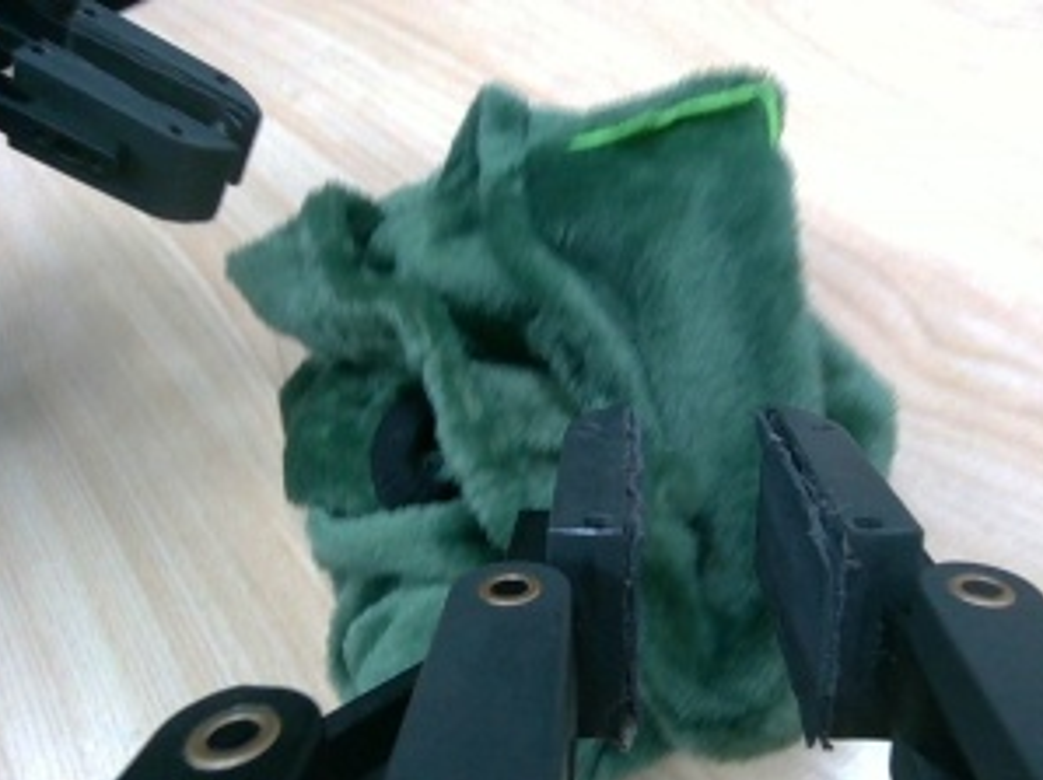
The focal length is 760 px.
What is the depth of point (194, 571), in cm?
20.3
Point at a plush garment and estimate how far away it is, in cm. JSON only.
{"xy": [565, 281], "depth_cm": 14.9}
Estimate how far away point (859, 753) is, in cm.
15.3
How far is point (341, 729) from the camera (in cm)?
6.2
